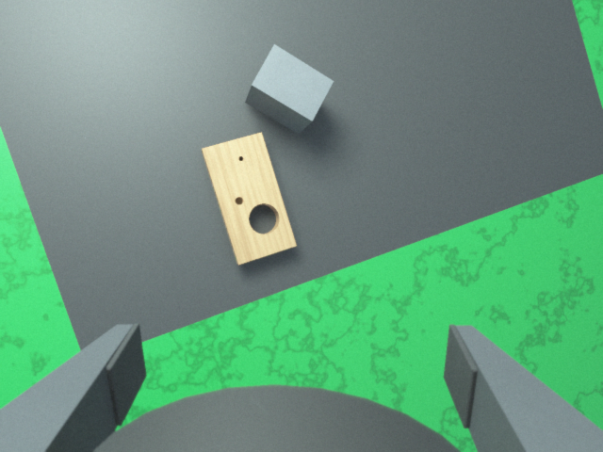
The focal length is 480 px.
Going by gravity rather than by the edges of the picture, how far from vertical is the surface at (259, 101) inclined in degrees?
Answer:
0
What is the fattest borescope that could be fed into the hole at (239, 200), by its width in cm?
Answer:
0.8
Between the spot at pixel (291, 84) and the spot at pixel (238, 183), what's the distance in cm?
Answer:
10.8
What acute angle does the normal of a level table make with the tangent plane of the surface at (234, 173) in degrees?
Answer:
90
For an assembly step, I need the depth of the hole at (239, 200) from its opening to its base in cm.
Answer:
1.1
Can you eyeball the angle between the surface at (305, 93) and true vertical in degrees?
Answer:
90
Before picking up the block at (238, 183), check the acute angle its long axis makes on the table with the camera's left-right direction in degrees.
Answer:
73
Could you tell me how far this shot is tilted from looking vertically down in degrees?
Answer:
12
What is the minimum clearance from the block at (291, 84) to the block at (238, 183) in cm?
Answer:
2.3
